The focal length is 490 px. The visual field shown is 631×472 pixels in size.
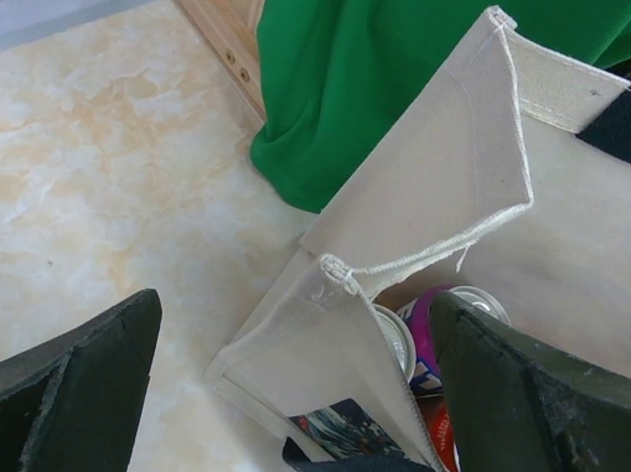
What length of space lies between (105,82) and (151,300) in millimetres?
336

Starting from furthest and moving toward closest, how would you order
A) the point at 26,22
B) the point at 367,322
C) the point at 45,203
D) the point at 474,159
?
1. the point at 26,22
2. the point at 45,203
3. the point at 474,159
4. the point at 367,322

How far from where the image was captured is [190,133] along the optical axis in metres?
0.413

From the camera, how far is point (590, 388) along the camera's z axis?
78 millimetres

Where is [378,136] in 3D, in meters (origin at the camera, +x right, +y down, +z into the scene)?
(0.048, -0.077, 0.379)

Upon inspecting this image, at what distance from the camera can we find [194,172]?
1.313ft

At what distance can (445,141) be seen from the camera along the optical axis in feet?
0.651

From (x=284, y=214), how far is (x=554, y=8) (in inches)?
9.42

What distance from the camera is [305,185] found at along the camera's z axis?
39.6 centimetres

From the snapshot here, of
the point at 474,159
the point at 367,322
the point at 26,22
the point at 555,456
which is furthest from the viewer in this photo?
the point at 26,22

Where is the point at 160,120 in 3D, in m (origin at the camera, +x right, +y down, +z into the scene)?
(-0.133, -0.099, 0.409)

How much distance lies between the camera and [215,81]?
43.9cm

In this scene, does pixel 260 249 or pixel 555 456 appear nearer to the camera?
pixel 555 456

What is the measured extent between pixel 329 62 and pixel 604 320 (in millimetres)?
246

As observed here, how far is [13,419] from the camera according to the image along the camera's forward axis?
7.1 centimetres

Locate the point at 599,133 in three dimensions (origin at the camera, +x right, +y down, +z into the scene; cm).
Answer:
(11.4, -4.1, 19.9)

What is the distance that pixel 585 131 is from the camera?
200 millimetres

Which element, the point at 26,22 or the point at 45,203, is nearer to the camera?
the point at 45,203

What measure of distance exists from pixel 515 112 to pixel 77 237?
315mm

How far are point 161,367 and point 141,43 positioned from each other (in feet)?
0.948

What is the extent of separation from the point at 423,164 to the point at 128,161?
0.266 m

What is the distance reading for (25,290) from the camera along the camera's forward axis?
331 millimetres

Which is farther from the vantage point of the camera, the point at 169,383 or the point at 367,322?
the point at 169,383
